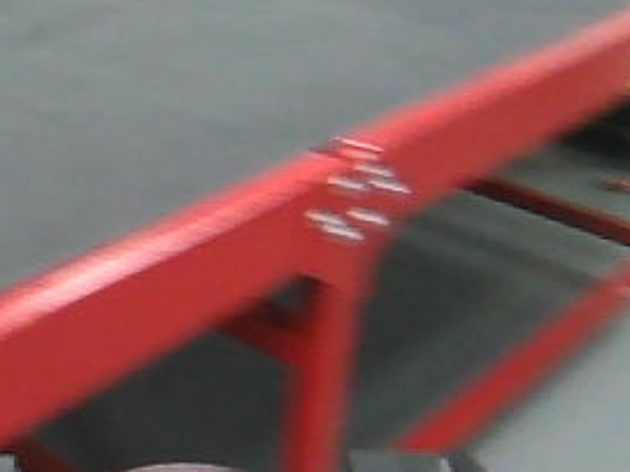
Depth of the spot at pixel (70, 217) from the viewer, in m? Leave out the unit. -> 0.814
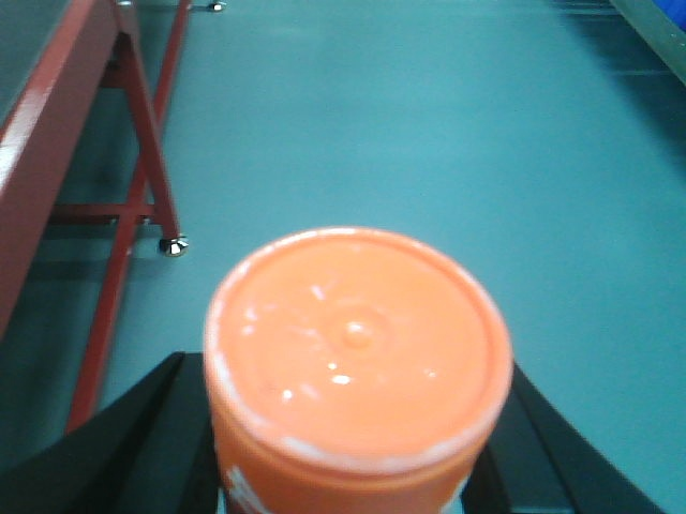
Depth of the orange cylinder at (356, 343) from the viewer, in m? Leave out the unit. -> 0.099
